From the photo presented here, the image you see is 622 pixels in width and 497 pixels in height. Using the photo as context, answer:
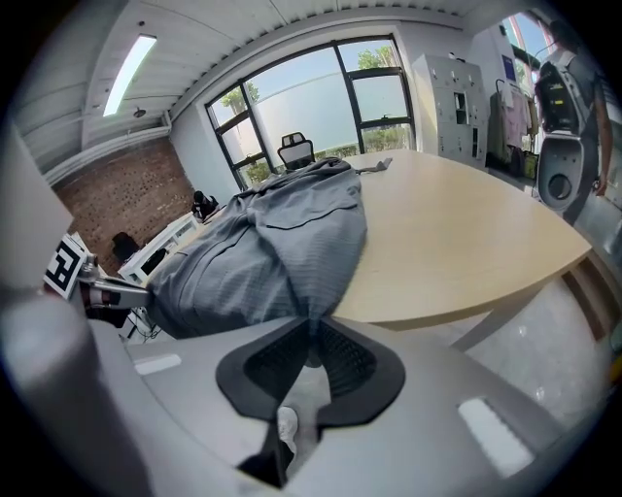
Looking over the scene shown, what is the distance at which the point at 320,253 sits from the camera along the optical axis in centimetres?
13.6

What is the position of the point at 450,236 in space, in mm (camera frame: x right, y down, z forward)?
(151, -10, 130)

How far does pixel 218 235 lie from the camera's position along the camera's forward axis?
0.893 feet

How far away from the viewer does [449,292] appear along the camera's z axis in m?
0.09

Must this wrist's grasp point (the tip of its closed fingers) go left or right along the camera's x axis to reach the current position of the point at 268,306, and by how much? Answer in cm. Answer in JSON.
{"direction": "left", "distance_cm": 3.4}

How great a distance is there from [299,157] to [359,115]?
1.18 meters

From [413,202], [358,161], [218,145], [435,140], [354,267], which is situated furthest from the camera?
[218,145]

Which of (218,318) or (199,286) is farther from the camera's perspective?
(199,286)

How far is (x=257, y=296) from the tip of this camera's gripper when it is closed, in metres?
0.06

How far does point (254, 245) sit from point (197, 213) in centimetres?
285.4

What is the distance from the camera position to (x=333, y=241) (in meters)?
0.15

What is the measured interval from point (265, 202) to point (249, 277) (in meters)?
0.25

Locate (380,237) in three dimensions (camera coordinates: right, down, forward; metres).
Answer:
(0.076, -0.009, 0.164)

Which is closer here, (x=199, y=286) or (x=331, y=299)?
(x=331, y=299)

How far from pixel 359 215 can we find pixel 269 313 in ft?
0.52

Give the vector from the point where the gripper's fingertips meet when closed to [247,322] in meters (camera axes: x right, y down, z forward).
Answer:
(-0.057, 0.020, 0.013)

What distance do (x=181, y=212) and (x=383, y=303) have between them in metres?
3.81

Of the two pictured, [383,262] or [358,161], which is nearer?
[383,262]

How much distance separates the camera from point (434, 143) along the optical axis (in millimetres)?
1292

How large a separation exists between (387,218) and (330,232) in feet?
0.30

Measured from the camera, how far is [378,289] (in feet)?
0.37

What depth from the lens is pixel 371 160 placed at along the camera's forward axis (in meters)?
0.55

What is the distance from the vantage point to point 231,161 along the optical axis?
2.52m

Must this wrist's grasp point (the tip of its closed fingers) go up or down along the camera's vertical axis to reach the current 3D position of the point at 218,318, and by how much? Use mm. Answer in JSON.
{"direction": "down", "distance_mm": 25}

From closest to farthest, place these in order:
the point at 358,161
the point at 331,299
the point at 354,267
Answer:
1. the point at 331,299
2. the point at 354,267
3. the point at 358,161

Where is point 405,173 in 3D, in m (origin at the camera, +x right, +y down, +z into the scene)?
(0.236, -0.189, 0.328)

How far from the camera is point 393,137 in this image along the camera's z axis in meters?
1.88
